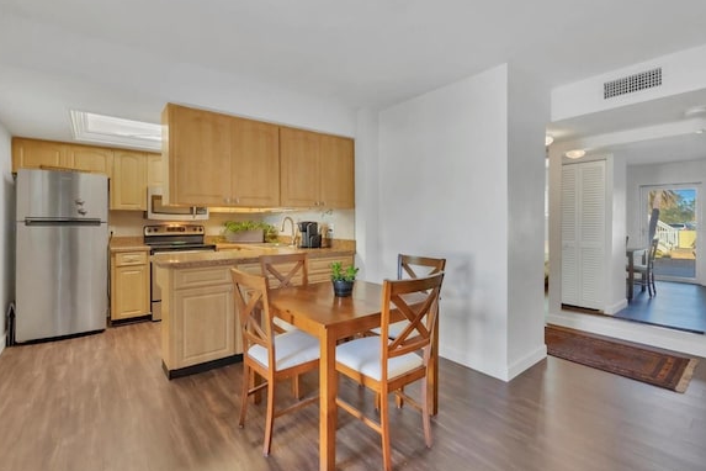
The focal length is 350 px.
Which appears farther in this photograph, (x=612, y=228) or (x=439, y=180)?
(x=612, y=228)

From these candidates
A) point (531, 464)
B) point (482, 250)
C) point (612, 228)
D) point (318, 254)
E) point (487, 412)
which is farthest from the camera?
point (612, 228)

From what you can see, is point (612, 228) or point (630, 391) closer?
point (630, 391)

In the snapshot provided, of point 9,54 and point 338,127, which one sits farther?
point 338,127

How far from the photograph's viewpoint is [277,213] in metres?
5.16

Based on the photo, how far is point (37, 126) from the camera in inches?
131

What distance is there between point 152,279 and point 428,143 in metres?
3.67

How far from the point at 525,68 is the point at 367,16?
4.90ft

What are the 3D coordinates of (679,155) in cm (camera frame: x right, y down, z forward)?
(419, -103, 468)

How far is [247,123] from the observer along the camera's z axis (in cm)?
312

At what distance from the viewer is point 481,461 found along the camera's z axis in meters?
1.88

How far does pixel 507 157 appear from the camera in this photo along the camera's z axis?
2755 millimetres

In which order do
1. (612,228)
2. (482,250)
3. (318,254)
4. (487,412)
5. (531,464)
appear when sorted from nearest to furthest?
(531,464)
(487,412)
(482,250)
(318,254)
(612,228)

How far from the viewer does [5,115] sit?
9.79 feet

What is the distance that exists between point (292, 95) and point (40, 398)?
3.09m

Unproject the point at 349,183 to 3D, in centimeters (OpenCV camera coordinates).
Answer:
(-5, -59, 390)

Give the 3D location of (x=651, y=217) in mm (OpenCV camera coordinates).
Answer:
(4038, -250, 4946)

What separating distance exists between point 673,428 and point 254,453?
2455mm

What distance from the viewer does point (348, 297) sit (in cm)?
226

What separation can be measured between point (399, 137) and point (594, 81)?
171 cm

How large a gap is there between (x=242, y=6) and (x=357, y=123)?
203 centimetres

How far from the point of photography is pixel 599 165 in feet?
14.7

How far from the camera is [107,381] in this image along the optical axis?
2668mm
